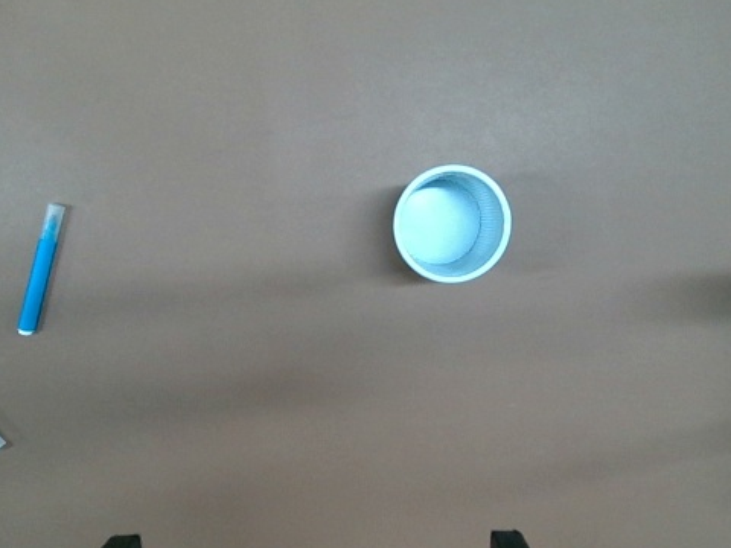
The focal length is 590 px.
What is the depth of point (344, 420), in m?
0.594
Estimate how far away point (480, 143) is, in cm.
53.3
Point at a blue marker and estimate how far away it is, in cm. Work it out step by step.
Position in the image: (43, 261)
Edges: (25, 333), (56, 204)
Apparent size = sqrt((56 - 25)^2 + (333 - 204)^2) = 133 px
True size: about 13.0 cm
Distance = focal length * true size / apparent size = 590 * 13.0 / 133 = 57.7 cm
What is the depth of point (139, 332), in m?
0.581
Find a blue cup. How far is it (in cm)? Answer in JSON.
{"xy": [453, 218], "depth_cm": 54.0}
